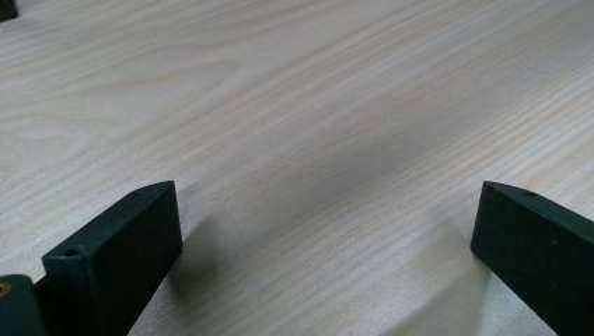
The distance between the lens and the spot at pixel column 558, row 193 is 0.139 m.
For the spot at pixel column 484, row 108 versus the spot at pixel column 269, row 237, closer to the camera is the spot at pixel column 269, row 237.
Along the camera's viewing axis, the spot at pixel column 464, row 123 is 0.159 m out.
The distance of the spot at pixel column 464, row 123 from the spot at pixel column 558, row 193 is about 0.052 m.
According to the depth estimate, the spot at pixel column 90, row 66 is 0.178 m from the camera.
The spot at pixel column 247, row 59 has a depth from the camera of 0.181 m.
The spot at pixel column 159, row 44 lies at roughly 0.186 m from the camera.
